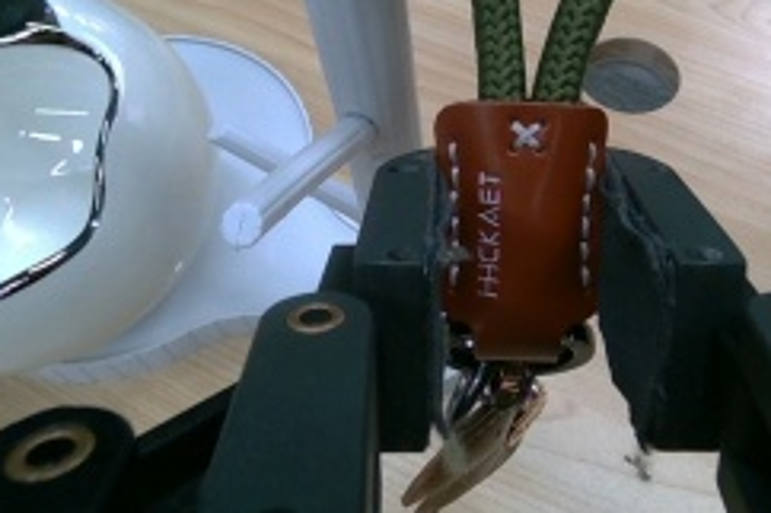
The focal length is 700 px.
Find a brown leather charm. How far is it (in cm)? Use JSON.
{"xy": [517, 148], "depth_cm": 8.7}
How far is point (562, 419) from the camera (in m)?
0.248
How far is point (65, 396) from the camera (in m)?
0.258
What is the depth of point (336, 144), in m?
0.136
